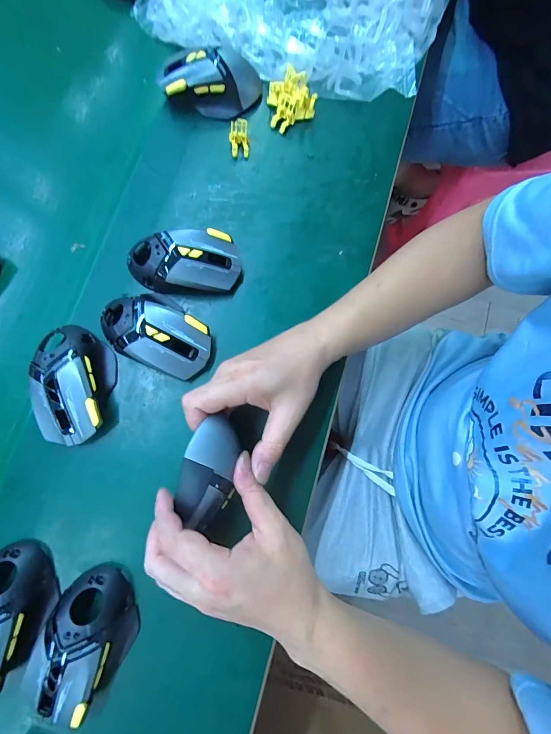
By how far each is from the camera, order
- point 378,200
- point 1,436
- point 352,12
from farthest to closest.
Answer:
point 352,12 > point 378,200 > point 1,436

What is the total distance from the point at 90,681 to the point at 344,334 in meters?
0.367

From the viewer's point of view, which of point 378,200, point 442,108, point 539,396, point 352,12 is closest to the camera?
point 539,396

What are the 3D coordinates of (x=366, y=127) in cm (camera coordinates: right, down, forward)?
(11.5, -30.2, 40.9)

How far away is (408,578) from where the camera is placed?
16.32 inches

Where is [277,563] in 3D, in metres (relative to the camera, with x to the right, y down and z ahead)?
(0.001, 0.147, 0.244)

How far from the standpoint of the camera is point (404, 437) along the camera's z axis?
41.1cm

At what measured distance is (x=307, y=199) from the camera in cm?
39.0

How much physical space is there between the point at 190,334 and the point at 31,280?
0.210 m

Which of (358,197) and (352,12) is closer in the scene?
(358,197)

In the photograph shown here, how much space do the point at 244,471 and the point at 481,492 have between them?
0.689ft

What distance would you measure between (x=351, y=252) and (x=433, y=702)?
0.411m

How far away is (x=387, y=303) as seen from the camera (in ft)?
1.039

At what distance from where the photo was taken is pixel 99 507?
12.74 inches

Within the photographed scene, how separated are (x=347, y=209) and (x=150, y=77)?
310 millimetres

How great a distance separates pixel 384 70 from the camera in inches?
15.83

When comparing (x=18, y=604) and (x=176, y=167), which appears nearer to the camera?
(x=18, y=604)

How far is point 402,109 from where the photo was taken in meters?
0.395

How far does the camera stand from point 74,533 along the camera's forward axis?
314 millimetres

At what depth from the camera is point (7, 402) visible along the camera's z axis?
0.346 meters

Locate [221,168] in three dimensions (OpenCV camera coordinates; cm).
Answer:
(-6.5, -23.8, 39.0)

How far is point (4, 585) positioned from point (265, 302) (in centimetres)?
35.4
